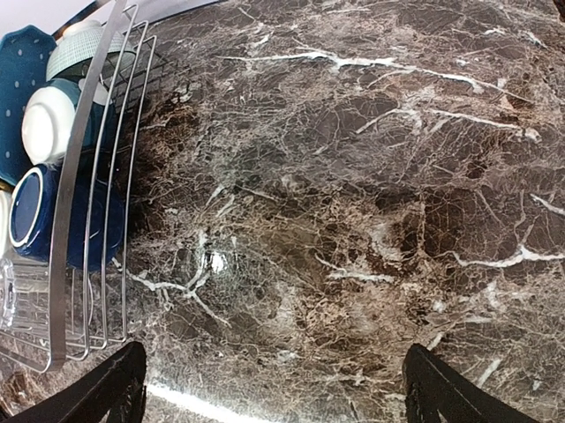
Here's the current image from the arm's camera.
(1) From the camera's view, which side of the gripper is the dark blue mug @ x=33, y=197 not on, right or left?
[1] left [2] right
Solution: 2
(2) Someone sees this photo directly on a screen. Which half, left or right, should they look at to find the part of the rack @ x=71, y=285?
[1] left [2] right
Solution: 1
